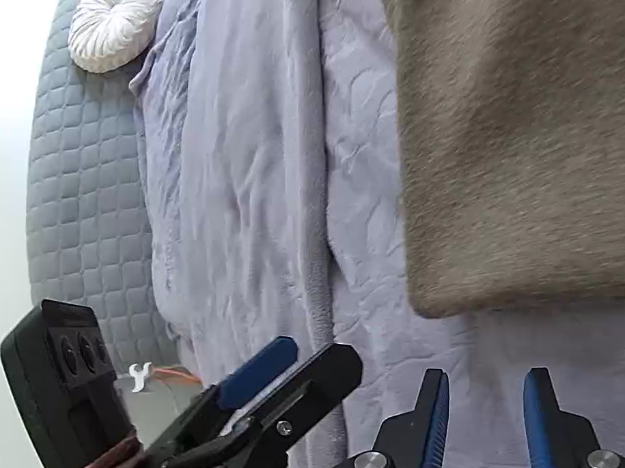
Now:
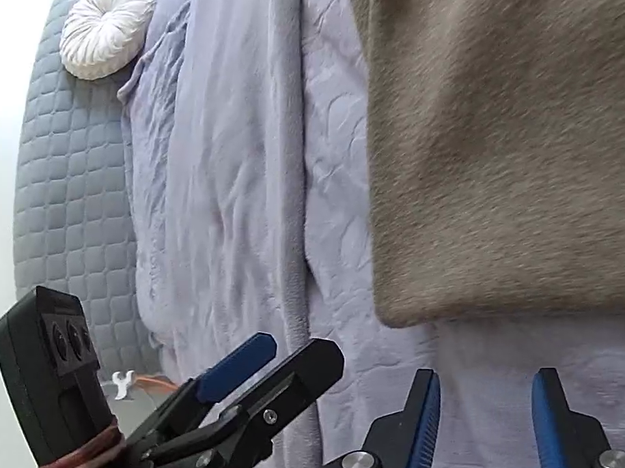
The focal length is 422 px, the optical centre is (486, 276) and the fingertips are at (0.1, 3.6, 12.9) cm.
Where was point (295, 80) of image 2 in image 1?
[314, 57]
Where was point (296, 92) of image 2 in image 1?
[315, 69]
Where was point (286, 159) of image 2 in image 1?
[306, 140]
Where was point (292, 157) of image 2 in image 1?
[312, 138]
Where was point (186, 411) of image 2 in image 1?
[207, 419]
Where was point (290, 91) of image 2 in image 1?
[309, 68]
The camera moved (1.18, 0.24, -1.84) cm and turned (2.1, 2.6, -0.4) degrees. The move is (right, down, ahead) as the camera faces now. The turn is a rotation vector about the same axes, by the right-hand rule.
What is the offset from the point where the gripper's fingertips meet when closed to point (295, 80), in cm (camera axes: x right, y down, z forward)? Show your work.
Match in image 1: (314, 57)
Lens distortion: too large to triangulate
Depth by eye ≈ 26.5 cm
Right of the camera ≈ -14.2 cm
Down from the camera ≈ -14.6 cm
Offset = (right, down, depth) - fingertips = (-14.2, -14.6, 26.5) - (0.1, 3.6, 12.9) = (-14.3, -18.2, 13.6) cm
Between the fingers? no
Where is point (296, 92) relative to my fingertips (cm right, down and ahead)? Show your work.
Match in image 1: (315, 69)
Lens distortion: too large to triangulate
Depth by eye ≈ 26.7 cm
Right of the camera ≈ -14.0 cm
Down from the camera ≈ -13.6 cm
Offset = (right, down, depth) - fingertips = (-14.0, -13.6, 26.7) - (0.1, 3.6, 12.9) = (-14.1, -17.2, 13.8) cm
Between the fingers? no
